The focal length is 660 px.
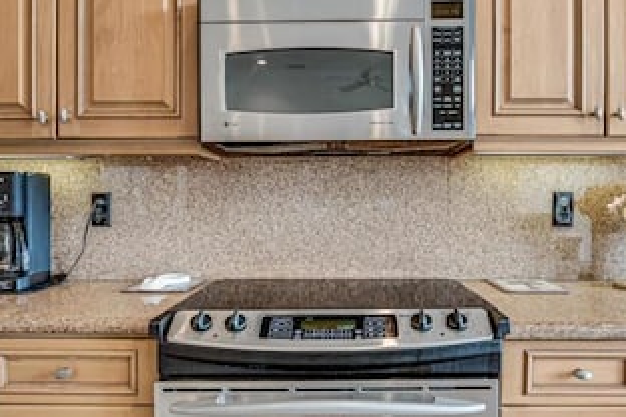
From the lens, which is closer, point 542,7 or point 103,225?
point 542,7

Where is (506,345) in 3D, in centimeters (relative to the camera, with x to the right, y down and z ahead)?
(44, 31, 148)

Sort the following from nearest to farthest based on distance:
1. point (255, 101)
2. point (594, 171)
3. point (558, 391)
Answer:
point (558, 391) < point (255, 101) < point (594, 171)

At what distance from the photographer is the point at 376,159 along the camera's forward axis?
2.14 m

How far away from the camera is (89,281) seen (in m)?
2.15

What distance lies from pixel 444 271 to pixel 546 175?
455mm

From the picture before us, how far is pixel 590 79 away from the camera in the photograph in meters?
1.79

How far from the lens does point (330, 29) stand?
1.74 metres

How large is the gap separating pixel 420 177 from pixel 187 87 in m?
0.79

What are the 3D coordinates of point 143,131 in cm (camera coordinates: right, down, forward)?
(-47, -21, 186)

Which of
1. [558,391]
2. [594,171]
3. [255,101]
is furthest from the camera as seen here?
[594,171]

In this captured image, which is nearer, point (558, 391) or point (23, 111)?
point (558, 391)

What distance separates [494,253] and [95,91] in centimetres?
131

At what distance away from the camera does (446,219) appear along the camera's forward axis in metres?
2.13

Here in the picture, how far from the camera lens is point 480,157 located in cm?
211

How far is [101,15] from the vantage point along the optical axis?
1846mm

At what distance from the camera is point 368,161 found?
215 cm

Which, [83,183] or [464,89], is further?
[83,183]

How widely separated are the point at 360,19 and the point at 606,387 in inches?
42.6

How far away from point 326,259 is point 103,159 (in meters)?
0.79

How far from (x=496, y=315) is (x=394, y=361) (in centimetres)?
27

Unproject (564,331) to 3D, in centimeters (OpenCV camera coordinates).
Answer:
(56, 28, 147)

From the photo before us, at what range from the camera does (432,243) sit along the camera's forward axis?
213 cm
